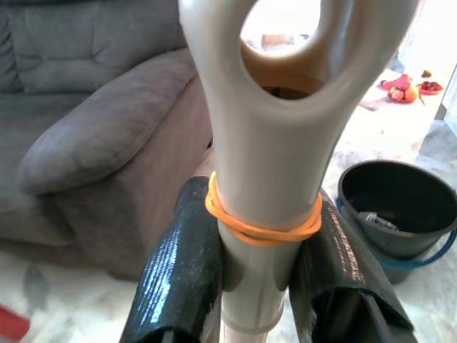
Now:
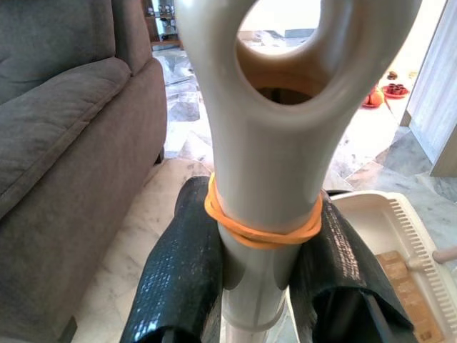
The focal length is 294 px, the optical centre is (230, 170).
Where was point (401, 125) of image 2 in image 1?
[436, 118]
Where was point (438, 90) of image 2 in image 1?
out of view
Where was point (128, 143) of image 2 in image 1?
[199, 120]
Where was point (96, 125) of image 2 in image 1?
[182, 100]
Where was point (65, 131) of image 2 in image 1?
[167, 100]
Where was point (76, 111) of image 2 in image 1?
[171, 86]
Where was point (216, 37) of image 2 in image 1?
on the gripper
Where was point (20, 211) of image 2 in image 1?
[144, 154]
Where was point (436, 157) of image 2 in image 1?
out of view
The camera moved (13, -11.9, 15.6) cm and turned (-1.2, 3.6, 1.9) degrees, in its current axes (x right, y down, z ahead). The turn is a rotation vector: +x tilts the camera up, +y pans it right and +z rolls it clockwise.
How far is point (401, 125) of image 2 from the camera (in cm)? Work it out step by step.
Match in image 1: (436, 118)
Lens distortion: small
With the camera's turn undone = (436, 118) rotated by (1.2, -3.6, -1.9) degrees = (409, 108)
Shift in y = 108 - 125 = -17 px
Pixels from centre = 108 - 170 = -62 px
Depth = (focal length · move down - pixels from centre · move ahead) / shift = (294 · (-11.9) - (-62) · 15.6) / (-17) = (-3498.6 - (-967.2)) / (-17) = -2531.4 / (-17) = 148.9 cm
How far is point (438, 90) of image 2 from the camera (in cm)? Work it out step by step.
Match in image 1: out of view, so can't triangulate
Depth ≈ 117.5 cm
